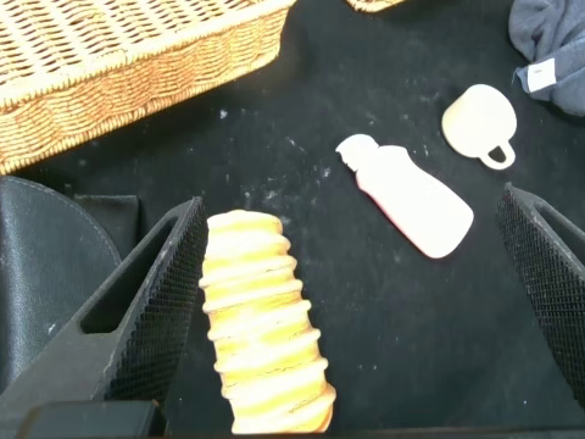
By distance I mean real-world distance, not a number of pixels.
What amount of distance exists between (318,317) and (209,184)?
12.1 centimetres

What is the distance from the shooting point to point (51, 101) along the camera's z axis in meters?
0.223

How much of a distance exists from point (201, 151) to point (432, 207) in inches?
6.96

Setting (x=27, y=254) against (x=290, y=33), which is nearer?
(x=27, y=254)

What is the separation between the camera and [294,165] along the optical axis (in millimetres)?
307

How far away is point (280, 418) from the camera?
0.216 m

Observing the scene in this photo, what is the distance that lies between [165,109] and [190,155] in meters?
0.041

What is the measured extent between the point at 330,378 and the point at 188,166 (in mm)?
177

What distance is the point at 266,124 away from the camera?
311 millimetres

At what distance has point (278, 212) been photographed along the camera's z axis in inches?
11.47

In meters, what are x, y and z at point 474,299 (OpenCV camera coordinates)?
(0.148, 0.065, 0.309)

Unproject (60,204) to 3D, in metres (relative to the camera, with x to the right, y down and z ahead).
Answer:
(-0.127, -0.008, 0.225)

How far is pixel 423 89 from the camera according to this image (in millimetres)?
366

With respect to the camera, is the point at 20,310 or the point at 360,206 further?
the point at 360,206

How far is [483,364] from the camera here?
293 mm

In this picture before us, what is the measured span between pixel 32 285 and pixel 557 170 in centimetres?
44.4

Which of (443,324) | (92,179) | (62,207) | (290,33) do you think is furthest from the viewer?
(290,33)

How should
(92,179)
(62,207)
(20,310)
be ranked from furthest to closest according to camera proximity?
(92,179) → (62,207) → (20,310)

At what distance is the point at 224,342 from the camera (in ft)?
0.745

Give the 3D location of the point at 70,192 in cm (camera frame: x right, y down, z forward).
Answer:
(-14.1, -1.8, 26.0)

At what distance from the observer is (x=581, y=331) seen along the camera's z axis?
81mm

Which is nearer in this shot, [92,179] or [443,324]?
[92,179]

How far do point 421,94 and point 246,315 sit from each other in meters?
0.265
